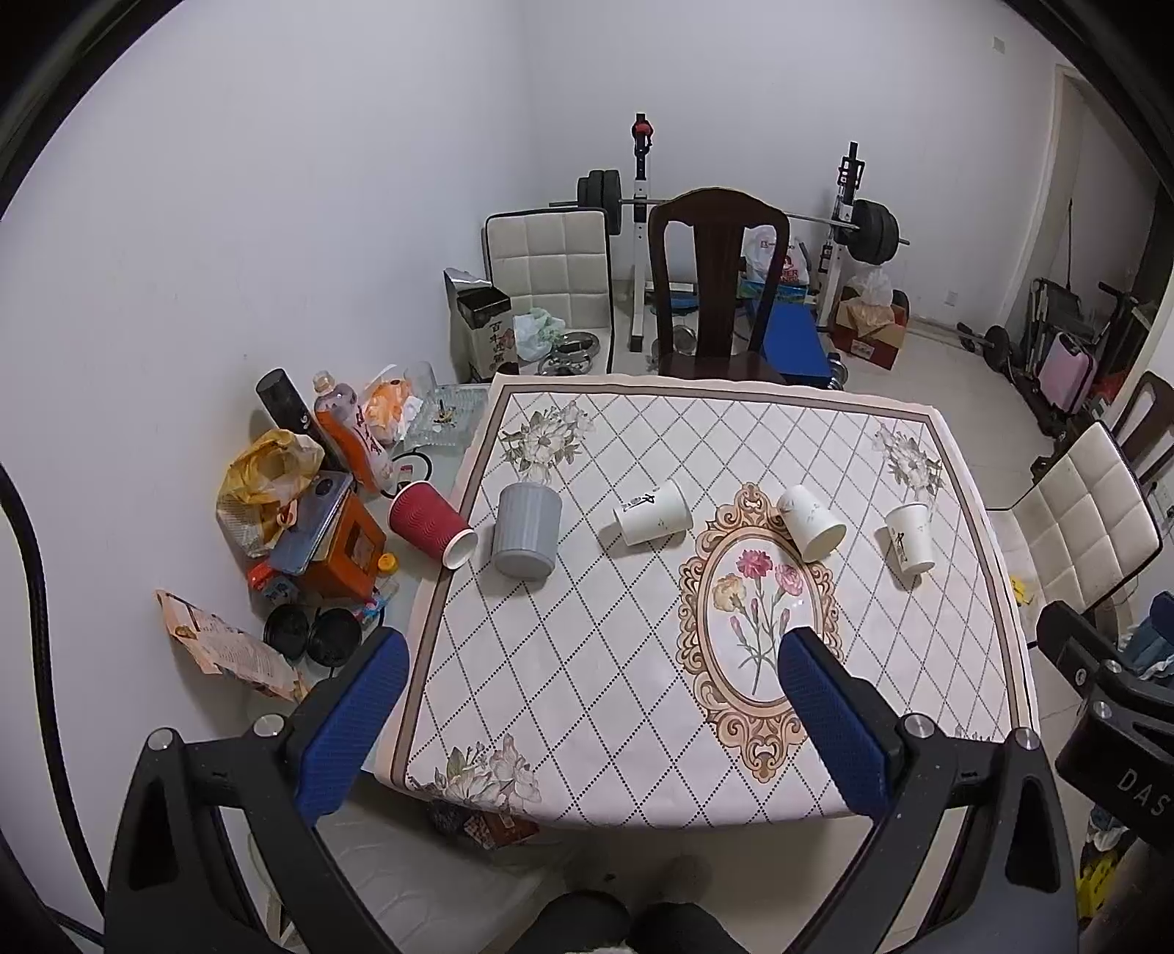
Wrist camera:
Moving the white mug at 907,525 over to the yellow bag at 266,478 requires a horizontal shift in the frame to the left.
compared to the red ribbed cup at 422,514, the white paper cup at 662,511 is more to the right in this shot.
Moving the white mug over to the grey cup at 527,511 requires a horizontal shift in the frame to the left.
